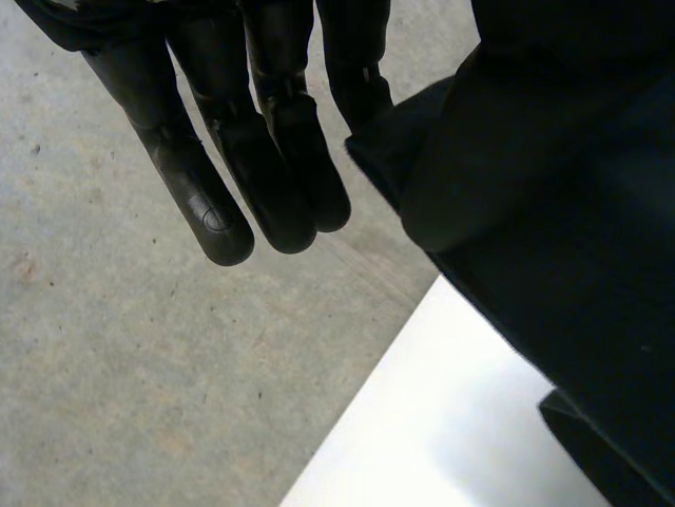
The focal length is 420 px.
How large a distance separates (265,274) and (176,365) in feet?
0.501

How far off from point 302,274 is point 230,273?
0.295 feet

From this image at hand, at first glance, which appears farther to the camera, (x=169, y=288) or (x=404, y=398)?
(x=169, y=288)

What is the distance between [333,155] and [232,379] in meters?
0.316

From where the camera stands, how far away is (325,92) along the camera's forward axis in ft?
1.833

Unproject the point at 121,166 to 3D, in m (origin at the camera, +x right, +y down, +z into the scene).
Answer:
(-0.265, -0.111, 0.503)

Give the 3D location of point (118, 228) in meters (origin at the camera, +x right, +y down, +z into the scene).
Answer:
(-0.265, -0.034, 0.497)

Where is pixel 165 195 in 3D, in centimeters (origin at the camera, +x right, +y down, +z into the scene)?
(-21.4, -7.6, 51.0)

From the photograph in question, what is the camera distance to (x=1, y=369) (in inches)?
18.22

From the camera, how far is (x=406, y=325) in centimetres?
54.4

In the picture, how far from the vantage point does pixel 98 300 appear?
0.486 metres

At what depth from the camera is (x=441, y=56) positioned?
0.597 meters

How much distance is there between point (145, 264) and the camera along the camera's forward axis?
19.65 inches

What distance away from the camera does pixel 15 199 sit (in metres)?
0.478

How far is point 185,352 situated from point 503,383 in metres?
0.369

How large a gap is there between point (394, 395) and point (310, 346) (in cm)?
13.9

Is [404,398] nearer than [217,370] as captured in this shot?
Yes

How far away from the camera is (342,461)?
434mm

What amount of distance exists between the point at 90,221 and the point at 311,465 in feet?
1.306

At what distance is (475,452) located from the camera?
269 millimetres
